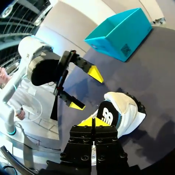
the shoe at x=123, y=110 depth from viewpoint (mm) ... 116
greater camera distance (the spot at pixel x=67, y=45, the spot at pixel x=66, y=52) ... spot at pixel x=67, y=45
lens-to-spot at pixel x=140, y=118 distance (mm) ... 142
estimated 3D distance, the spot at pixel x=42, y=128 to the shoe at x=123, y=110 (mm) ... 2394
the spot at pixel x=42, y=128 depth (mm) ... 1717
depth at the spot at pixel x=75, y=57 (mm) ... 164
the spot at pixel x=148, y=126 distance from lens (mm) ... 128
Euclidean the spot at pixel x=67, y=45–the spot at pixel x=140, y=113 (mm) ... 1873
